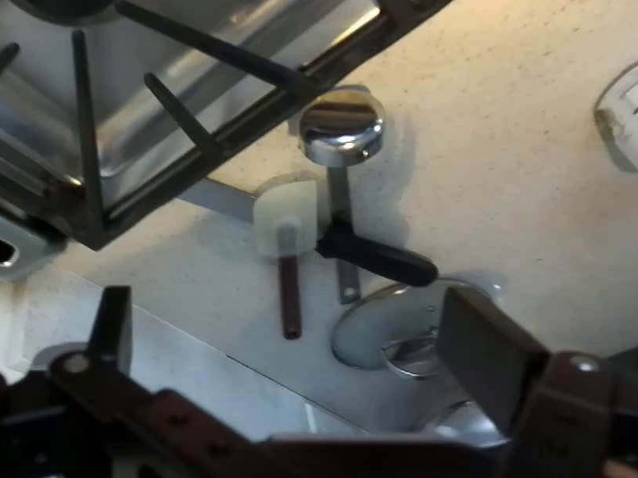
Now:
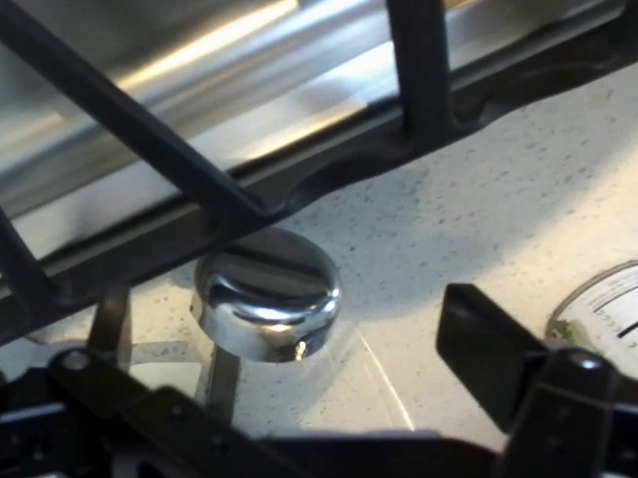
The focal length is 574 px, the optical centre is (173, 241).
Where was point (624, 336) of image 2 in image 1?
[637, 112]
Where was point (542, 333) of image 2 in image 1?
[592, 122]
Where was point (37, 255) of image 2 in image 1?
[210, 131]
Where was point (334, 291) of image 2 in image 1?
[379, 119]
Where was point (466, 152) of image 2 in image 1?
[470, 11]
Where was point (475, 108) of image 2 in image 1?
[432, 1]
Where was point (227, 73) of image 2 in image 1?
[294, 8]
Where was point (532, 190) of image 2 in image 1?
[535, 22]
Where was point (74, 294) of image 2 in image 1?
[231, 148]
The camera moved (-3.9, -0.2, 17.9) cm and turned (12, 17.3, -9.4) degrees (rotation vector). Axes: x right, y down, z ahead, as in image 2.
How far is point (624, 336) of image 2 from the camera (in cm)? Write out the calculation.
In image 1: (637, 112)
Lens distortion: small
With the camera's turn undone = (637, 112) rotated by (-12, -17.3, 9.4) degrees = (401, 296)
Parallax in x = 401 - 624 = -223 px
Pixels from centre = 401 - 173 = 228 px
Depth = (focal length * move right - pixels from centre * move ahead) / parallax = (574 * (-3.9) - 228 * 17.9) / (-223) = (-2238.6 - 4081.2) / (-223) = -6319.8 / (-223) = 28.3 cm
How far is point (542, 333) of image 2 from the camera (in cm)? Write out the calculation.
In image 1: (592, 122)
Lens distortion: small
With the camera's turn undone = (592, 122) rotated by (-12, -17.3, 9.4) degrees = (369, 299)
Parallax in x = 369 - 542 = -173 px
Pixels from centre = 369 - 173 = 196 px
Depth = (focal length * move right - pixels from centre * move ahead) / parallax = (574 * (-3.9) - 196 * 17.9) / (-173) = (-2238.6 - 3508.4) / (-173) = -5747 / (-173) = 33.2 cm
